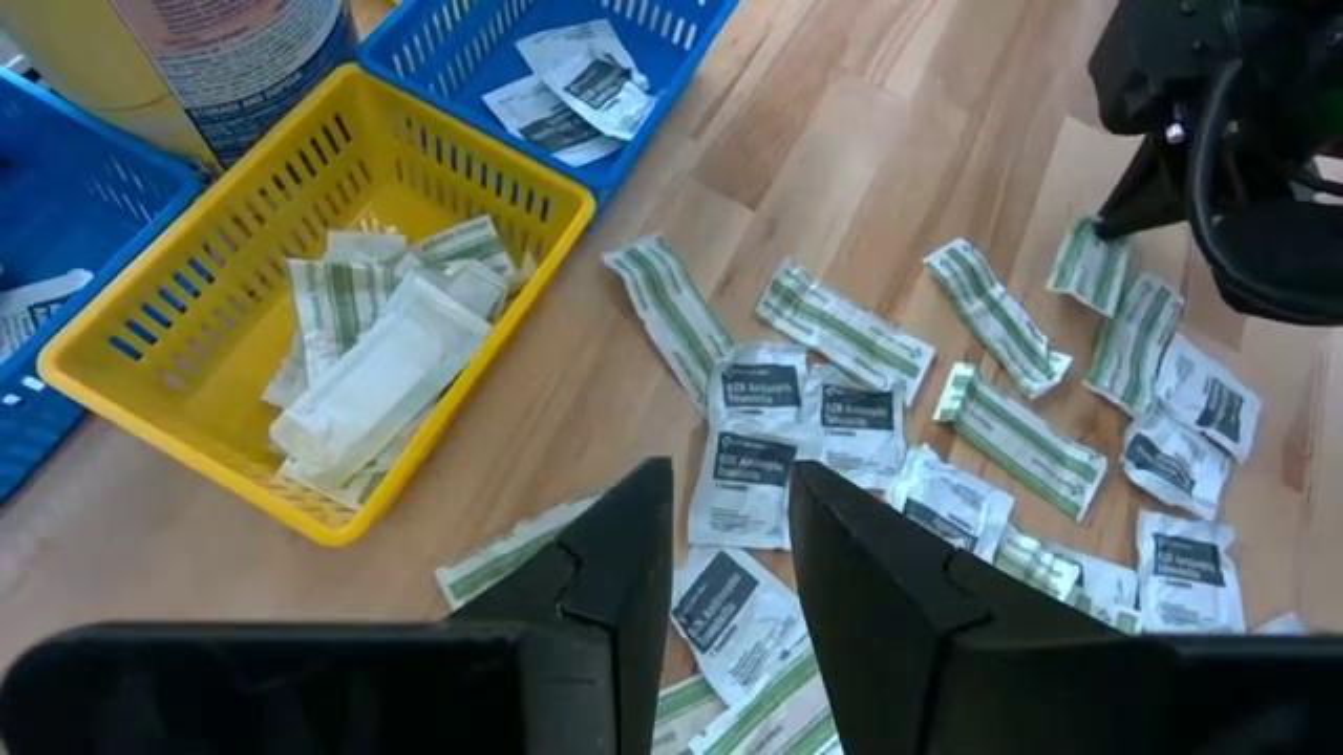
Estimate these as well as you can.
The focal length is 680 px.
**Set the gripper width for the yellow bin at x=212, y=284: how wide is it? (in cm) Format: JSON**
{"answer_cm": 11.7}

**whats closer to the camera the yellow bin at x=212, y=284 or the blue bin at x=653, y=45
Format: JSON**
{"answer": "yellow bin"}

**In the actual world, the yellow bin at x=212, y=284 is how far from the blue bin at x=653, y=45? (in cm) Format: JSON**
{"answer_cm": 23.9}

